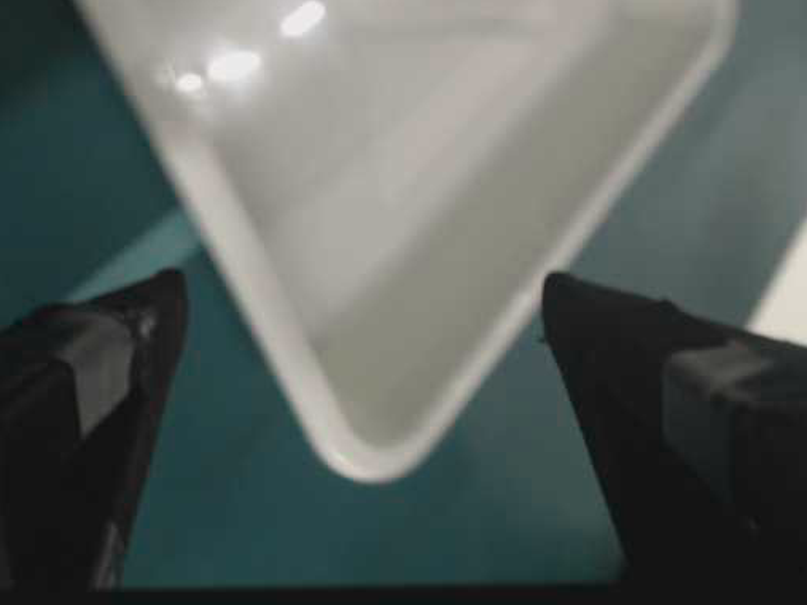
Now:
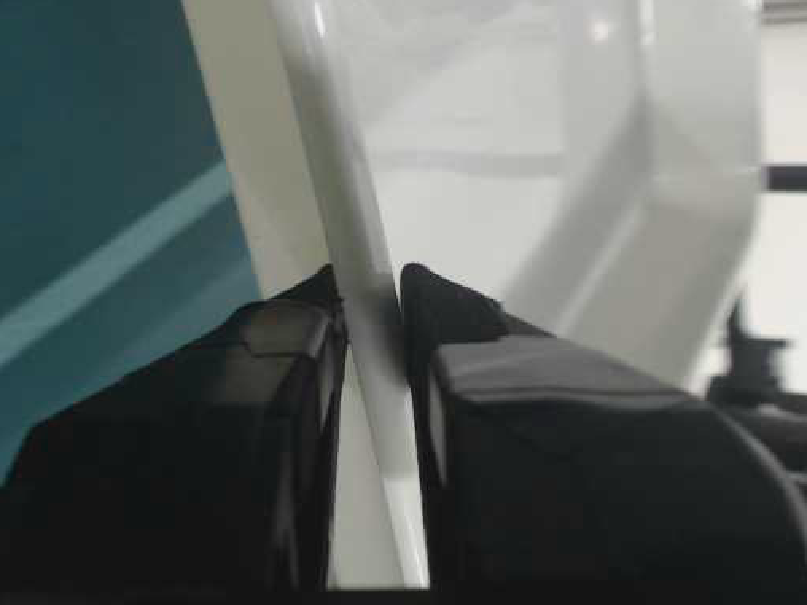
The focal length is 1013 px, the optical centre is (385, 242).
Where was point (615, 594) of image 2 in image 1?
on the gripper
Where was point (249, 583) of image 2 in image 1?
on the gripper
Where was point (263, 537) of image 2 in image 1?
on the gripper
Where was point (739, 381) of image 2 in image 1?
out of view
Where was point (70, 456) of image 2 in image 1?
on the gripper
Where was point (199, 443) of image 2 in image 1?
on the gripper
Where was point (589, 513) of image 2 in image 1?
on the gripper
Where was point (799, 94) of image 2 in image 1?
out of view
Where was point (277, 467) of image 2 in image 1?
on the gripper
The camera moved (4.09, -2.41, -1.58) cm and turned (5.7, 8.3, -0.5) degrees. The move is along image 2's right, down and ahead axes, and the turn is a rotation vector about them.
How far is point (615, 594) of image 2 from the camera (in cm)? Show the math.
In image 1: it moves with the camera, so can't triangulate
Estimated depth ≈ 7.0 cm
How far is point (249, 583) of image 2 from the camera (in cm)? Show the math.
In image 1: it moves with the camera, so can't triangulate
Estimated depth ≈ 7.4 cm
